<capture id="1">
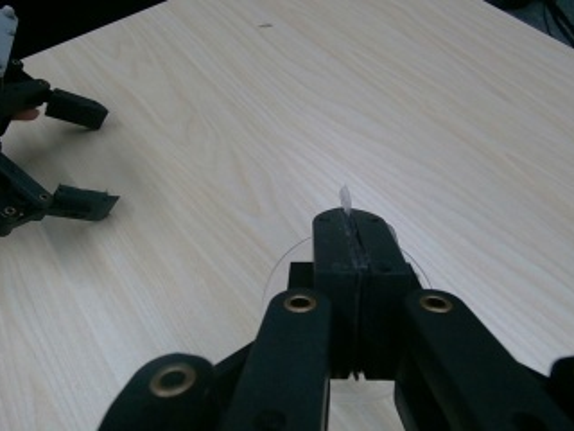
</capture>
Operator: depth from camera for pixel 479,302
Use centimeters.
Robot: around 24.6 cm
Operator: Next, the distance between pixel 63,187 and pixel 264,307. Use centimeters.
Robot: around 15.1 cm
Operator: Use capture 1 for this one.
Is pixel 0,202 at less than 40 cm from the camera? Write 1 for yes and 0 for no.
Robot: 1
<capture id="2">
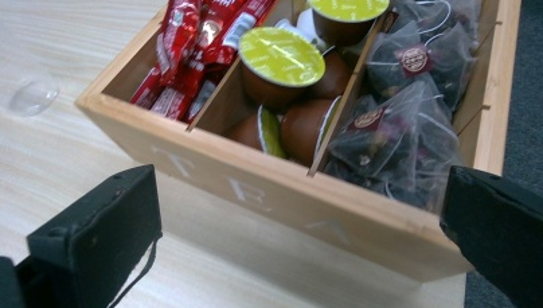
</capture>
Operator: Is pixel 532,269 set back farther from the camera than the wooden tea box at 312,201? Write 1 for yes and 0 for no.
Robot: 0
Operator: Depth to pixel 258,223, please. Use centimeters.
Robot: around 20.6 cm
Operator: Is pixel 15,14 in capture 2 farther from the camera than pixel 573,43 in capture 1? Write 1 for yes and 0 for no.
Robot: 0
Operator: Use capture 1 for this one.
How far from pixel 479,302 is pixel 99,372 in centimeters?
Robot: around 24.0 cm
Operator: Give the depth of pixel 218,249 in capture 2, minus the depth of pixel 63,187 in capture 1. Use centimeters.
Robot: -6.1 cm
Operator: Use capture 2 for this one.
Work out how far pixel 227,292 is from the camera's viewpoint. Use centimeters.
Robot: around 18.6 cm
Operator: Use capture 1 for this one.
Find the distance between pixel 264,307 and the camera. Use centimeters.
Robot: around 25.2 cm
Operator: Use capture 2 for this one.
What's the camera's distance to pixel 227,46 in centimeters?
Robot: around 19.1 cm
